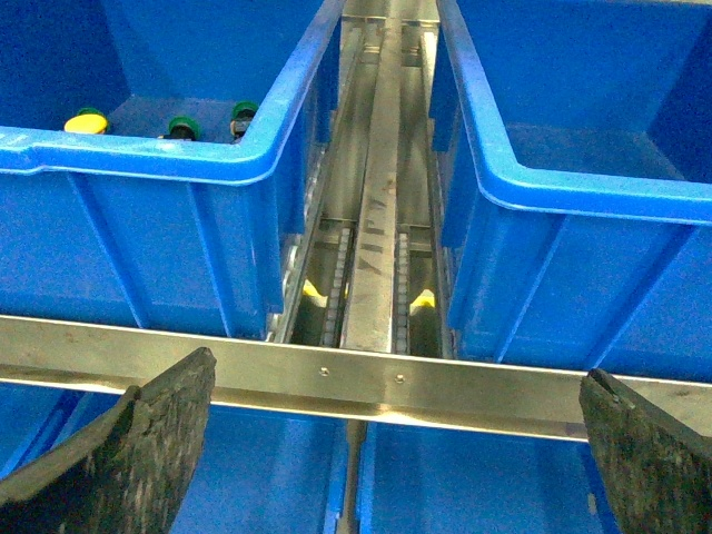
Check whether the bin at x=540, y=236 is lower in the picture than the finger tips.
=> No.
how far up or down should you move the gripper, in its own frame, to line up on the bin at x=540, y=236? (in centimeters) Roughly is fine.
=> Go 3 centimeters down.
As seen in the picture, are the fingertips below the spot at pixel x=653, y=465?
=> No.
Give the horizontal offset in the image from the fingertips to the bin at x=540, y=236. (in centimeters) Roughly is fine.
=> Around 9 centimeters right.
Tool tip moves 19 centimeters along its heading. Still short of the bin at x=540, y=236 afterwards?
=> No
